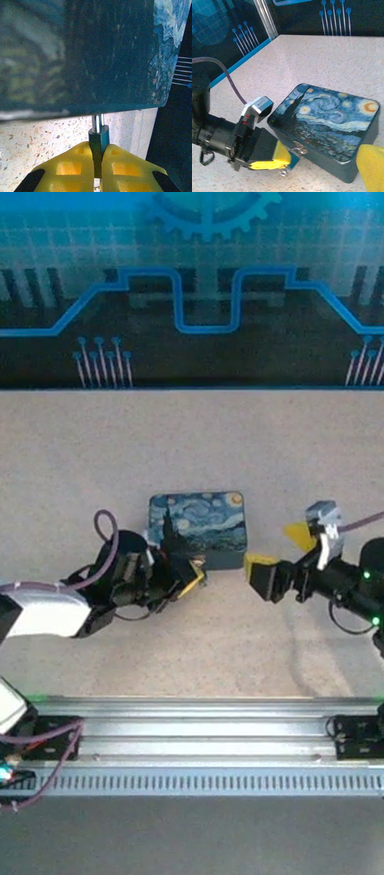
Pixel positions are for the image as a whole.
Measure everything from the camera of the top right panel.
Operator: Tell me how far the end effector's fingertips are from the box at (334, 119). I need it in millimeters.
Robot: 218 millimeters
